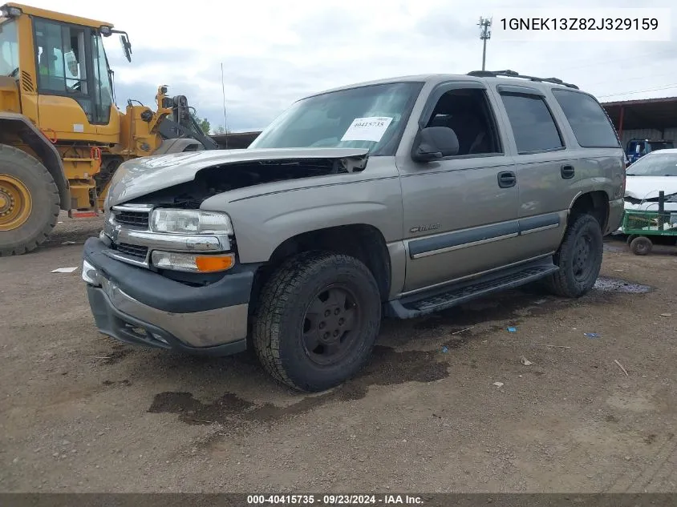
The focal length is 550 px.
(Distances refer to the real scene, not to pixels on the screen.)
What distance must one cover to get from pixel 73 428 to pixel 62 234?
8.35m

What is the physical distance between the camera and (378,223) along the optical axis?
334 cm

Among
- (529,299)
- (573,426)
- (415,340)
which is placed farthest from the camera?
(529,299)

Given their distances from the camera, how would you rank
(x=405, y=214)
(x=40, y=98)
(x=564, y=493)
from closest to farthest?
(x=564, y=493) < (x=405, y=214) < (x=40, y=98)

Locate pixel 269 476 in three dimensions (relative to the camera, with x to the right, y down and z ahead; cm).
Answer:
(-31, 100, 243)

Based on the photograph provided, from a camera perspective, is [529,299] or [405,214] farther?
[529,299]

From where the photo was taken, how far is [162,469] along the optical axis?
2.49 metres

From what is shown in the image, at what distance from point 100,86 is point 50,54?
2.82 feet

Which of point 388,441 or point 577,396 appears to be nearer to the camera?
point 388,441

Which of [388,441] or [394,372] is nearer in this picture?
[388,441]

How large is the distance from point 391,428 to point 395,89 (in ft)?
7.81

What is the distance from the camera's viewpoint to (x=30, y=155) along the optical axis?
7945 mm

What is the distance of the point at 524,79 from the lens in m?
4.98

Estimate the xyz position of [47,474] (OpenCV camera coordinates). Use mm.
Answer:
(-1302, 991, 2442)

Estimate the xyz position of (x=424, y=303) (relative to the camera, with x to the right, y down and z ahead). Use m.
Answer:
(0.60, 0.35, 3.78)

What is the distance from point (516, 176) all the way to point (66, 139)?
7102mm

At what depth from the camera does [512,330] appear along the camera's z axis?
436 centimetres

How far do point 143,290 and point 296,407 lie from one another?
1.05 meters

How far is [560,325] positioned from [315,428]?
8.43 ft

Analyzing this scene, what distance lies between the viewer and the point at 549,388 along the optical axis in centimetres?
331

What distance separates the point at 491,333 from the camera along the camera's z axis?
428cm

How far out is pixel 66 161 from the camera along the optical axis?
8.57 metres

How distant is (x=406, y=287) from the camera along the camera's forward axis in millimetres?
3658
